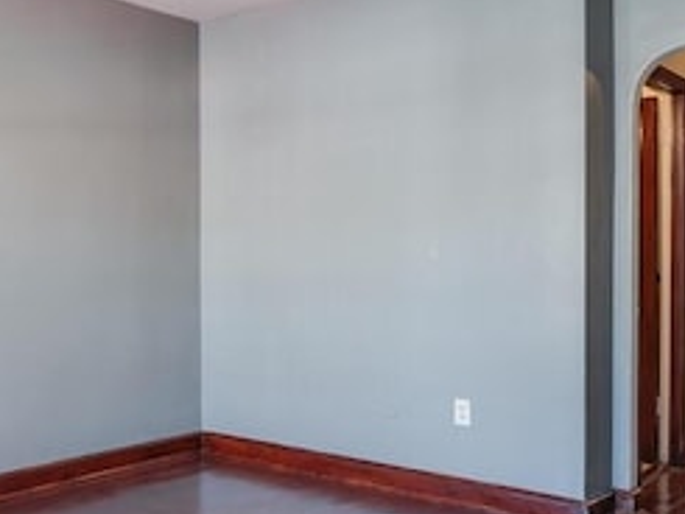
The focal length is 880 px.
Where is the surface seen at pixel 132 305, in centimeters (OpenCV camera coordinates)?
(-116, 27, 472)

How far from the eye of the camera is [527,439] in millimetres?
4069

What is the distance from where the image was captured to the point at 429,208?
436cm

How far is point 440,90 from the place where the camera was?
4.33 m

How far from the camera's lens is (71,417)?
4355 millimetres

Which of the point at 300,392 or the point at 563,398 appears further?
the point at 300,392

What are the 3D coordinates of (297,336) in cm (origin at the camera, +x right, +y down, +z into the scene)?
(-26, 43, 480)

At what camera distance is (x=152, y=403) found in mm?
4836

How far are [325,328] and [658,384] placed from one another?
71.8 inches

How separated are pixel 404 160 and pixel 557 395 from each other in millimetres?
1324

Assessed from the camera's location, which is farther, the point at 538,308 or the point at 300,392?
the point at 300,392

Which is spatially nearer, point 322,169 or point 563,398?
point 563,398

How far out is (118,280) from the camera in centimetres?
464

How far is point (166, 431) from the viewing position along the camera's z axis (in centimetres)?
492

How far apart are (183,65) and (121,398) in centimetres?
195

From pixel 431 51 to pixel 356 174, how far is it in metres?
0.71

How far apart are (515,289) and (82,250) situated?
2.14 meters

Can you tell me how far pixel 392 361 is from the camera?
4466 mm

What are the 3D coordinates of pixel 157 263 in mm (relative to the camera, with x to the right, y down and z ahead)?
(-1058, 41, 4894)

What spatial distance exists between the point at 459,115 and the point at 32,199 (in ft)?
6.90

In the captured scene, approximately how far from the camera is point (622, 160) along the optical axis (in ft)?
13.7
